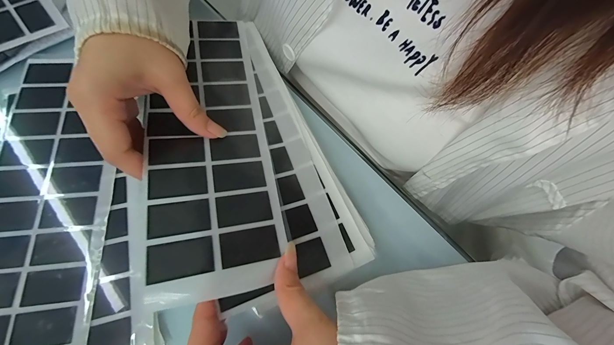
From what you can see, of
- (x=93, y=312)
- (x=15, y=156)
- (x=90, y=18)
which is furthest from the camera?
(x=15, y=156)

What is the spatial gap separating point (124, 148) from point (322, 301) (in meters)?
0.179

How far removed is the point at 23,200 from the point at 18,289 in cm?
7.2

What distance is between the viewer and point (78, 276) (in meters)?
0.206

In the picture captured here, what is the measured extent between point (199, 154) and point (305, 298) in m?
0.138

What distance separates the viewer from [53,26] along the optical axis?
27.8 cm

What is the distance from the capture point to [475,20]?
14.4 centimetres

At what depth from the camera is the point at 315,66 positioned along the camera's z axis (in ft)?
0.830

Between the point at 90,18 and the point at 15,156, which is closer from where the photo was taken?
the point at 90,18

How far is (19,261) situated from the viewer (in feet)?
0.674

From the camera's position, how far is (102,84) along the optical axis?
0.547 ft

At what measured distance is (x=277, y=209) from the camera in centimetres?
20.9

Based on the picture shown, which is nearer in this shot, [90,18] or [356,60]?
[90,18]

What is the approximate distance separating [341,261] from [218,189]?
0.114 m

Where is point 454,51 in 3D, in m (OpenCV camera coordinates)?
(0.086, -0.071, 0.154)

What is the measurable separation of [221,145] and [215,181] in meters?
0.035

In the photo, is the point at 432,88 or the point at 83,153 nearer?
the point at 432,88

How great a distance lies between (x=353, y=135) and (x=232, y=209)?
0.511 ft

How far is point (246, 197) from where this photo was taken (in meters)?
0.207

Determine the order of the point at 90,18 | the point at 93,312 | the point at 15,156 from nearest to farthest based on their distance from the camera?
the point at 90,18 < the point at 93,312 < the point at 15,156

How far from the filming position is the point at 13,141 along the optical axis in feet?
0.771

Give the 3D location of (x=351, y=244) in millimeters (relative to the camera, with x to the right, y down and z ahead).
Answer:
(37, 60, 220)

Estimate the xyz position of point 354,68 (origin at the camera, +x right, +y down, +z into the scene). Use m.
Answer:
(0.041, -0.090, 0.227)
